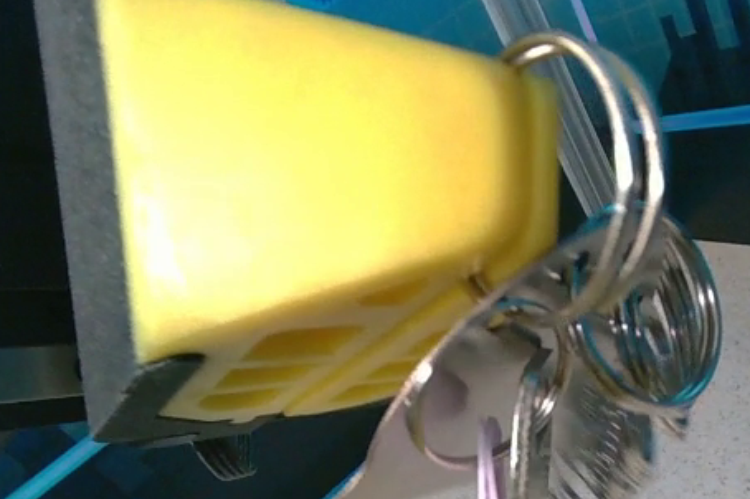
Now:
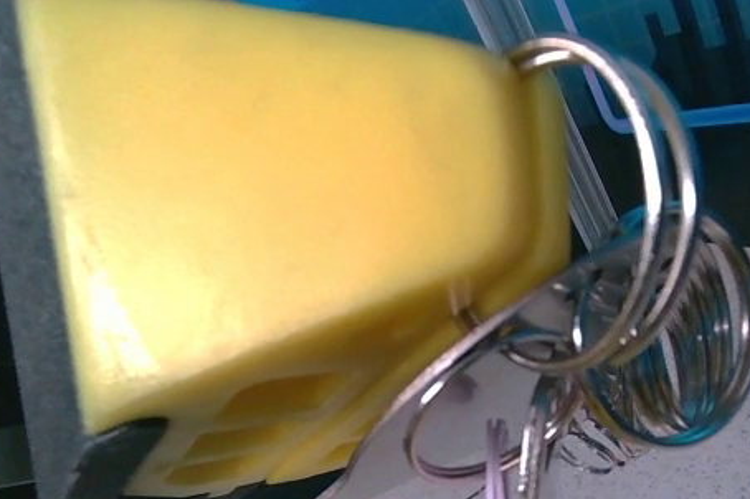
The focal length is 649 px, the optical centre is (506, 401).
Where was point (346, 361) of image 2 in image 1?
moved
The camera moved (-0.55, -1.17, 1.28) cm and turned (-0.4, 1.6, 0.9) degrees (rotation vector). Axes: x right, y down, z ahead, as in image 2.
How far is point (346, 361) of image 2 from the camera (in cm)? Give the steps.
In image 1: it moved, so can't triangulate
Depth ~ 5.2 cm
